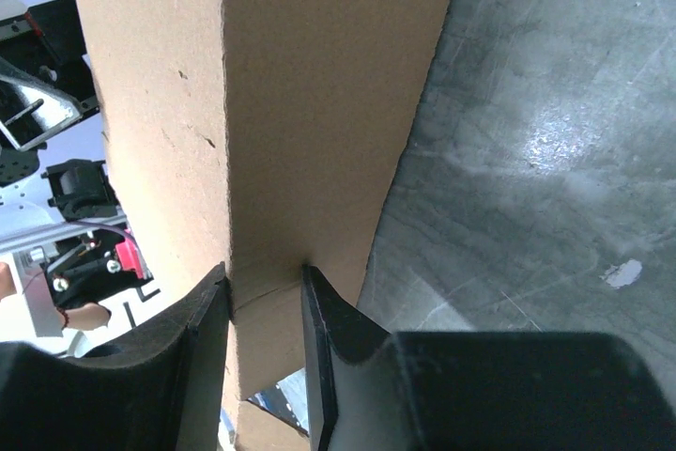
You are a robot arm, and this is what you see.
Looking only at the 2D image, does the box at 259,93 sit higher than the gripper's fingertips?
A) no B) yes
B
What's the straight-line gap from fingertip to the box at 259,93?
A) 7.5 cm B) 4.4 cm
A
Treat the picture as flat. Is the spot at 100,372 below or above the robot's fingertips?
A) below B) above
A
